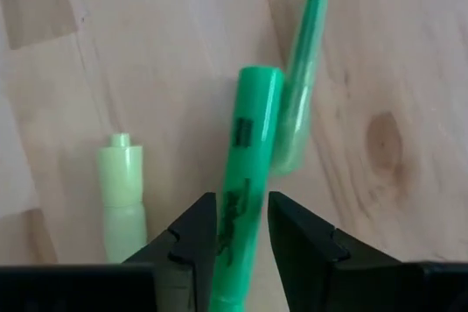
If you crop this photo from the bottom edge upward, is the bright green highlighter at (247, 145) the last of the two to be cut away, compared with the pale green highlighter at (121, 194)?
Yes
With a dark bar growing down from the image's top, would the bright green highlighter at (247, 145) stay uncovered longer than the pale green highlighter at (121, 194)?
No
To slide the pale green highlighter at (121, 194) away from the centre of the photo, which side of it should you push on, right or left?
Right
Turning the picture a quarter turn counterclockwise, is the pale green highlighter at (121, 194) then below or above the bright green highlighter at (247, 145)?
Below
